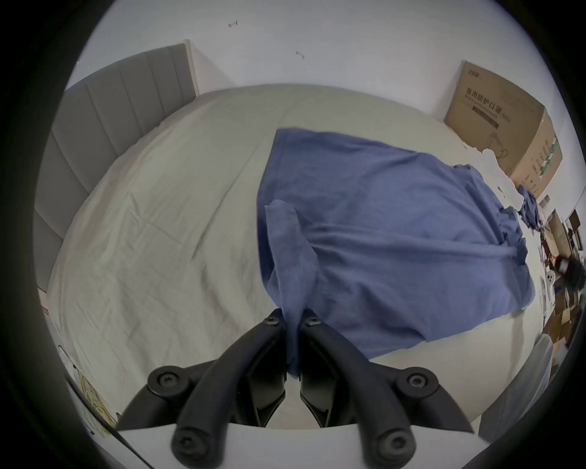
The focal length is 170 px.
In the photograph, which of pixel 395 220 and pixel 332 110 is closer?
pixel 395 220

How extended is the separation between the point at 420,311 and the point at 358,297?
2.91 inches

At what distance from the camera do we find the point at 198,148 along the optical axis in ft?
0.955

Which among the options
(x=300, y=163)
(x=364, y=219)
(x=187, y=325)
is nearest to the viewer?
(x=187, y=325)

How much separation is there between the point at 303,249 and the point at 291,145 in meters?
0.218

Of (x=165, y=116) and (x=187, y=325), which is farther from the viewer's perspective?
(x=165, y=116)

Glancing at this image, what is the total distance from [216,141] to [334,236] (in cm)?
30.8

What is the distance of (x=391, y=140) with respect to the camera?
32.9 centimetres

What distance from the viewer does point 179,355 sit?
112 mm

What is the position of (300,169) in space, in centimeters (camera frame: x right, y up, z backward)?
(1.1, 9.8, -24.6)

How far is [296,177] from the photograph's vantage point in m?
0.236

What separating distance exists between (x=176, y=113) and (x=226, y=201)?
0.697 m

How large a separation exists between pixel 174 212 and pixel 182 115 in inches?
22.05

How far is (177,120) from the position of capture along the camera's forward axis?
426 millimetres

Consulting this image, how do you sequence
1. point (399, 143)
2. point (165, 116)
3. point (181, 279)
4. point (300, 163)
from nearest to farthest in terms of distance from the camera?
1. point (181, 279)
2. point (300, 163)
3. point (399, 143)
4. point (165, 116)

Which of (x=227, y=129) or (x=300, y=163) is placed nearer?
(x=300, y=163)

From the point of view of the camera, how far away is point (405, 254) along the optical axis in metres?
0.172

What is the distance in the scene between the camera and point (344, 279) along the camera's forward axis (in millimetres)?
156

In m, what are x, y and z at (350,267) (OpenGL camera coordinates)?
(0.057, -0.033, -0.164)

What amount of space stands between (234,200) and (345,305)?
0.177 m

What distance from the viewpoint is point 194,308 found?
13.9 cm

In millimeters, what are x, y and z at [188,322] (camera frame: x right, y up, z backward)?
(-100, -83, -131)

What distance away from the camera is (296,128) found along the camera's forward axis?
1.037 feet
